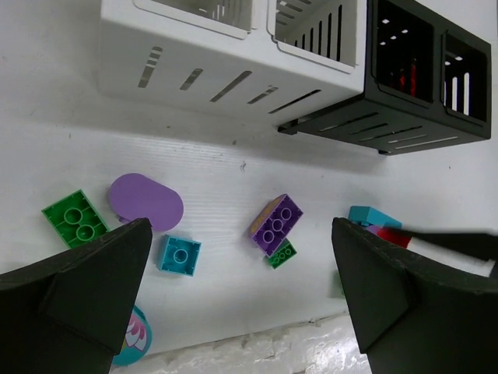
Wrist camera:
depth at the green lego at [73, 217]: 24.3 centimeters
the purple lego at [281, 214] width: 3.6 centimeters
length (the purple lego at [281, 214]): 6.1 centimeters
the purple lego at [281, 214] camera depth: 32.7 centimeters
